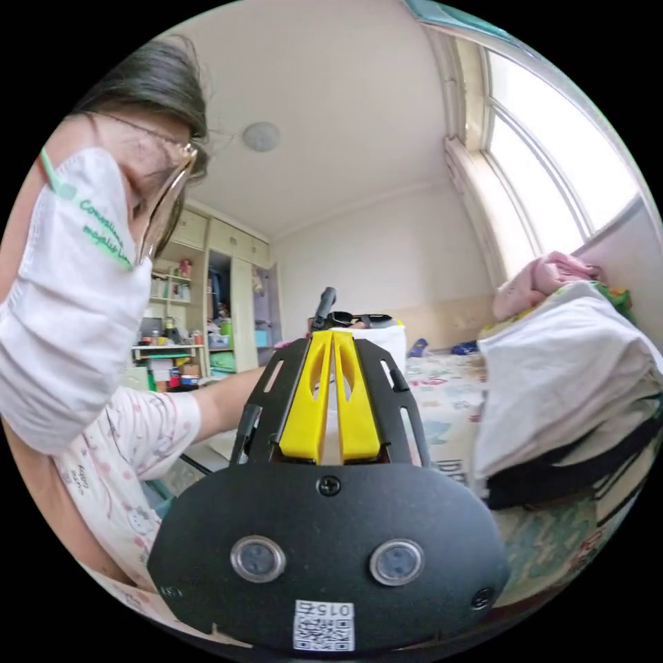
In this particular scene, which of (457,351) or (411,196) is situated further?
(411,196)

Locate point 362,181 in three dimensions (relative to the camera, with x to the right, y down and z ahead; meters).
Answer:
(0.619, -2.818, 2.862)

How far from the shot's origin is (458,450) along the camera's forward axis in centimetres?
36.7

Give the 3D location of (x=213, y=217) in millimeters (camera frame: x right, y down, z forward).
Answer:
(-2217, -2268, 2948)

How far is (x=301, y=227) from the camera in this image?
396.4 centimetres

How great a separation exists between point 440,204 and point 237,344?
458.3 cm

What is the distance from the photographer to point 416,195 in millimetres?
2949

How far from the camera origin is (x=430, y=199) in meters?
2.833

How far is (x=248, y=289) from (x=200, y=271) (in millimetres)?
1028

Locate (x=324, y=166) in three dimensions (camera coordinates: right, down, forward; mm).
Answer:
(-78, -2778, 2485)

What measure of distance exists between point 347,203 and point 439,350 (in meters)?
3.292

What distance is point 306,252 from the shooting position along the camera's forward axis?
390.5cm

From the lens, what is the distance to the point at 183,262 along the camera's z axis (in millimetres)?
2940

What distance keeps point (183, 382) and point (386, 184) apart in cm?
493.4

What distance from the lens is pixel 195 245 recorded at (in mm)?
2760

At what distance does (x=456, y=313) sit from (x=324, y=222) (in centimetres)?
316.2

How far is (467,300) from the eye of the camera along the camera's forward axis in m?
2.646

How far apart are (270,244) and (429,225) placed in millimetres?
3524

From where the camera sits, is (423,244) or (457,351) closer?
(457,351)

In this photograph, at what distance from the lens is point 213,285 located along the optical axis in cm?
317.0
